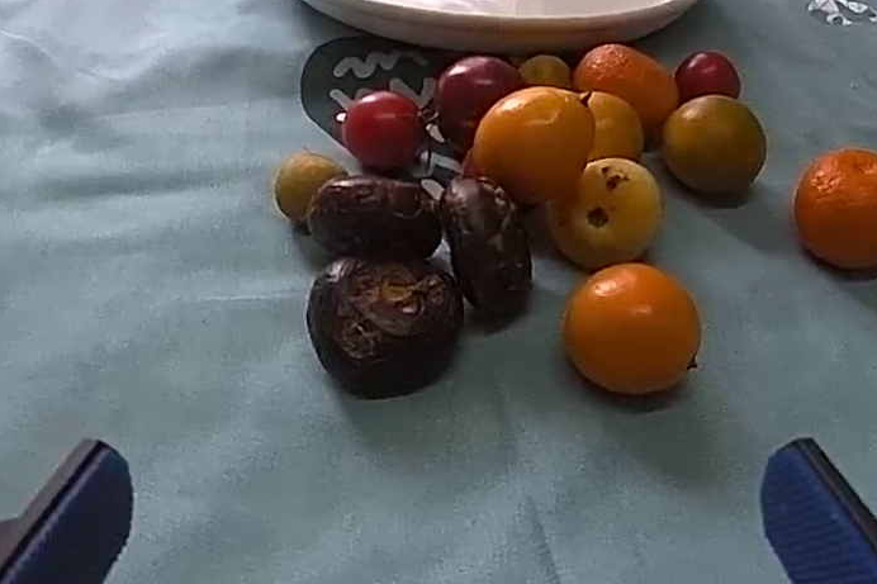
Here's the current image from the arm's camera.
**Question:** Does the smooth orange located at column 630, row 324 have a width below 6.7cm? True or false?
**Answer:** true

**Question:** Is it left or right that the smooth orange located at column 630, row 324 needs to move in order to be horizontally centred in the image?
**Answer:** left

